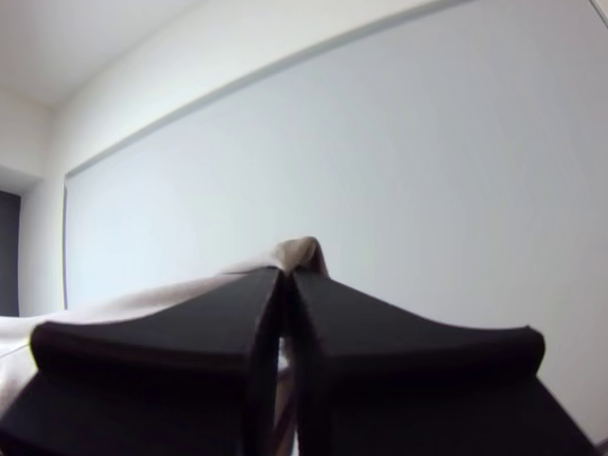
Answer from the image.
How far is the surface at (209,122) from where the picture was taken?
Around 36.4 in

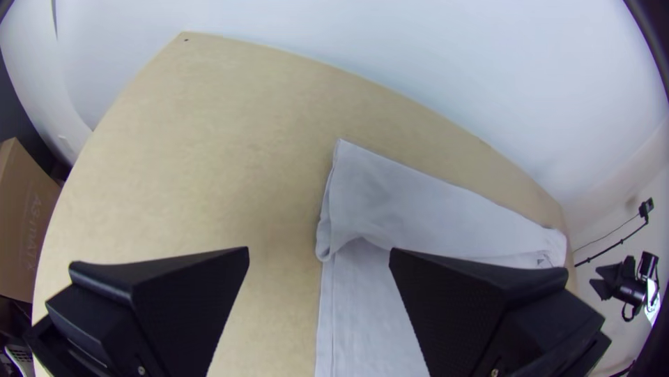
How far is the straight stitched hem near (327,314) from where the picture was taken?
Around 7.0 in

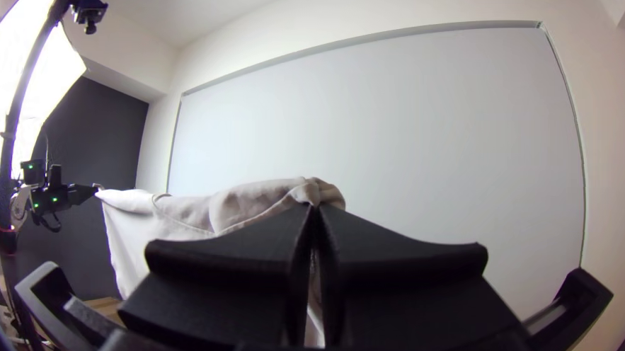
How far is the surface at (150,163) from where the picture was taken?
Around 52.0 in

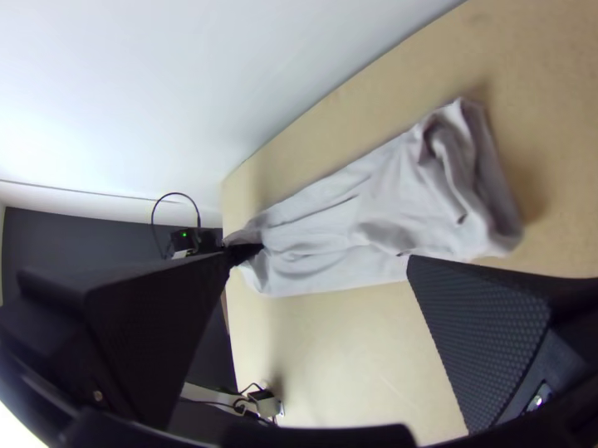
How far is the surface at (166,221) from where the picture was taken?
Around 65.0 in

